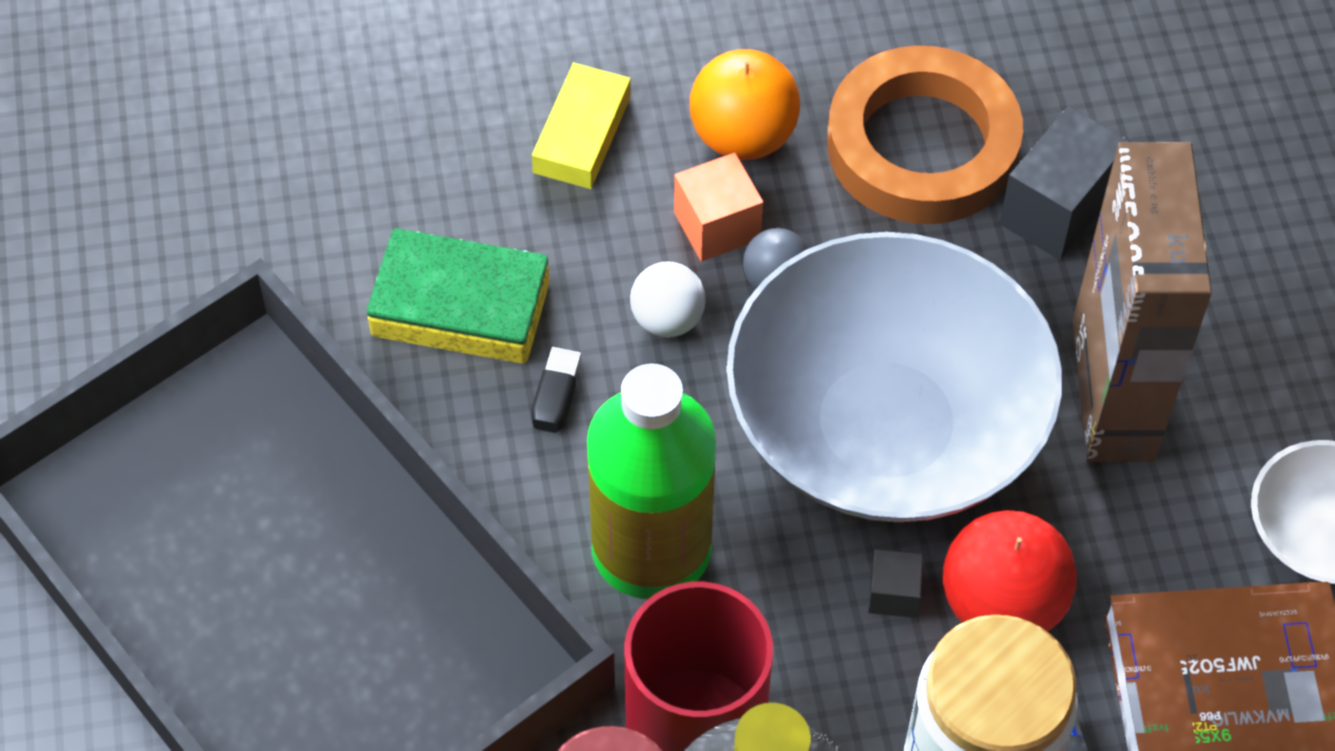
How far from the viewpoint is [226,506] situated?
1429mm

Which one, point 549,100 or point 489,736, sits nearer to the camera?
point 489,736

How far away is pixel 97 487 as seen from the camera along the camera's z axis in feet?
4.706

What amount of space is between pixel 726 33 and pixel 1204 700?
0.523 metres

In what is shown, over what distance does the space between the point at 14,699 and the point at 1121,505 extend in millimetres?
611

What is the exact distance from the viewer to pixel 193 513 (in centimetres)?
142.6

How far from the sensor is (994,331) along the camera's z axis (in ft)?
4.793

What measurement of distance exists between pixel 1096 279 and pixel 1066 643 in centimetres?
20.0

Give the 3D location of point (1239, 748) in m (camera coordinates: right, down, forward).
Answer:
(0.295, 0.193, 1.335)

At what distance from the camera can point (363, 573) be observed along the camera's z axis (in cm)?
140.8

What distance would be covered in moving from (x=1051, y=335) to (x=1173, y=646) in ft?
0.606

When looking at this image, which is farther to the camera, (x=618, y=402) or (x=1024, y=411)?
(x=1024, y=411)

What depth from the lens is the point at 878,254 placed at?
146.8cm

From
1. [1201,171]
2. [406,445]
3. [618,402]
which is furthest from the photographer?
[1201,171]

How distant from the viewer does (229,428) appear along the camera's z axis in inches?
57.27

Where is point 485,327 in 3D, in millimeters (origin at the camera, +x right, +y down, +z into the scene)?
(-103, -27, 1462)

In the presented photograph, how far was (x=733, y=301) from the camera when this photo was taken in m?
1.505
